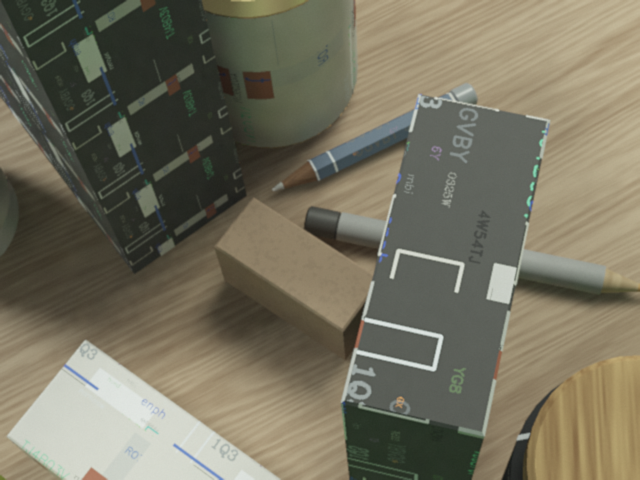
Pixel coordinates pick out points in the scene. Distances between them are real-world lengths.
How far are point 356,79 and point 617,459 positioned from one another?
247 mm

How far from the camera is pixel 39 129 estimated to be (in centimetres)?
49.6

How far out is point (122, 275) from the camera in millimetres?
535

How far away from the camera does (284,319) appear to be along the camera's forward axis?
1.713ft

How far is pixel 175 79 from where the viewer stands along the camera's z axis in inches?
17.14

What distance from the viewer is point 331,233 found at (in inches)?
20.79

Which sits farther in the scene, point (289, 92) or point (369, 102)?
point (369, 102)

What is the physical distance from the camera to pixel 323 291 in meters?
0.488

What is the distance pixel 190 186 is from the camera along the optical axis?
19.86 inches

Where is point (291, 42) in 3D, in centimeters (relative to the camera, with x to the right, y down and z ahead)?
(-1.0, -7.2, 47.6)

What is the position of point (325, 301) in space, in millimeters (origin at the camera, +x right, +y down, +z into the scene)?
(2, 23, 487)

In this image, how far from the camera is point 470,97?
0.548 m

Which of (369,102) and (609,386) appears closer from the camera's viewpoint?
(609,386)

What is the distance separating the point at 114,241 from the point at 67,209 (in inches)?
1.60

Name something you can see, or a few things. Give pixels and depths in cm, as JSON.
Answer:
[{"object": "pencil", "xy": [366, 144], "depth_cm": 54.2}]

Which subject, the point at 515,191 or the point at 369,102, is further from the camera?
the point at 369,102

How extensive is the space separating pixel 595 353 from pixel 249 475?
14.7 cm

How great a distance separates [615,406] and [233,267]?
7.36 inches
